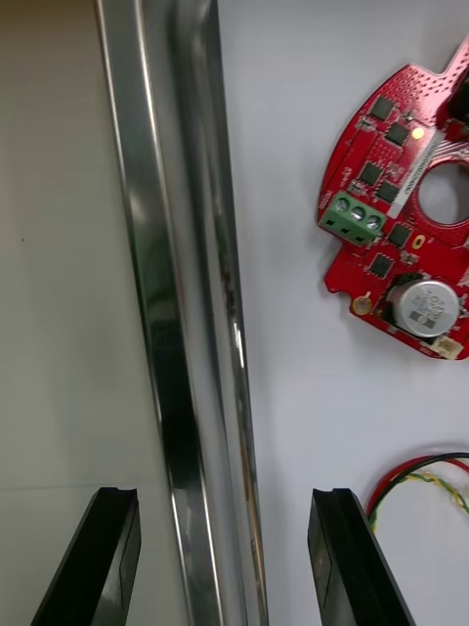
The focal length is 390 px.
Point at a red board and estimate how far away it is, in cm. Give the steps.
Location: (405, 214)
Edges: (392, 74), (392, 336)
Span in pixels = 336 - 74 = 262 px
Real span: about 7.9 cm
Depth = focal length * real span / span in pixels = 390 * 7.9 / 262 = 11.8 cm
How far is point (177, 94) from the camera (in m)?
0.100
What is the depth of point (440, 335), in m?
0.105
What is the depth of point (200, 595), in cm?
11.6
